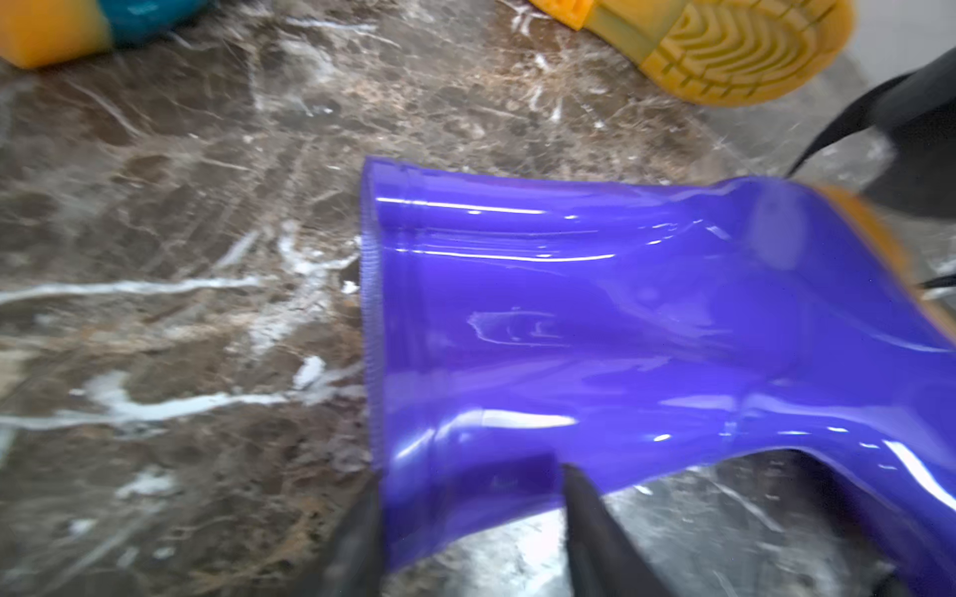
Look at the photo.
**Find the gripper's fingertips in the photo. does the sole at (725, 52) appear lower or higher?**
The sole at (725, 52) is higher in the photo.

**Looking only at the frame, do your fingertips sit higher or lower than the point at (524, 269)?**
In the frame, the fingertips appear lower than the point at (524, 269).

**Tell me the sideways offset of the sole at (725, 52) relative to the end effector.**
Best guess: 18.2 cm to the right.

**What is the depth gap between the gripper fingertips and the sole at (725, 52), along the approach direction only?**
Around 22.9 cm to go.

